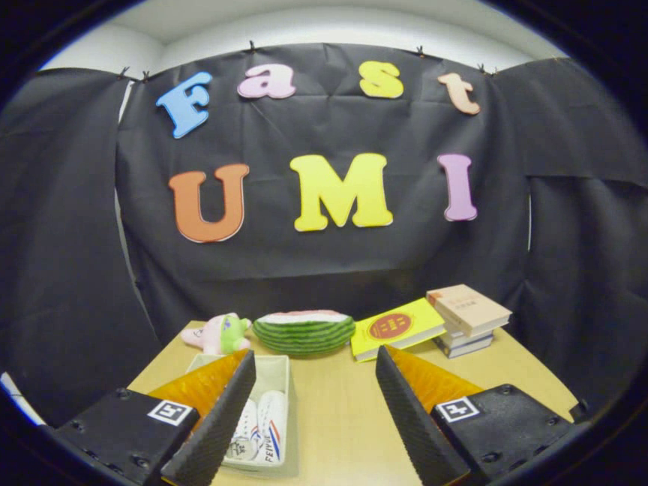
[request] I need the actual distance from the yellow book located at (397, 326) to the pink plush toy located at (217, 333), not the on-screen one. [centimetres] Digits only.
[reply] 52.0
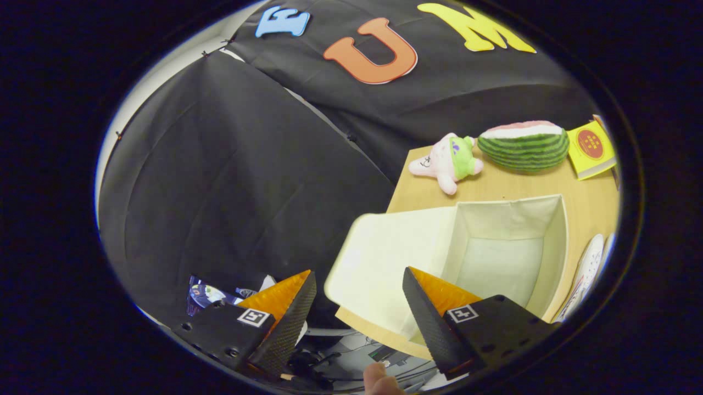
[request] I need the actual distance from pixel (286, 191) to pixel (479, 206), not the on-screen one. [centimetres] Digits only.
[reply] 76.5
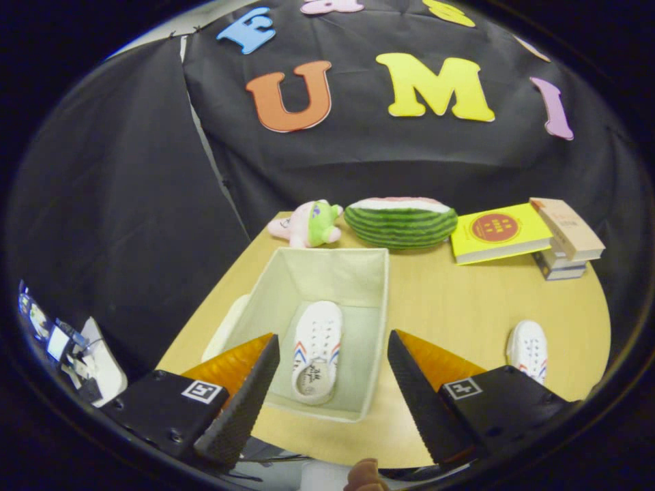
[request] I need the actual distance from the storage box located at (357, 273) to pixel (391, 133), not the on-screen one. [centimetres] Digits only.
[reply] 55.9
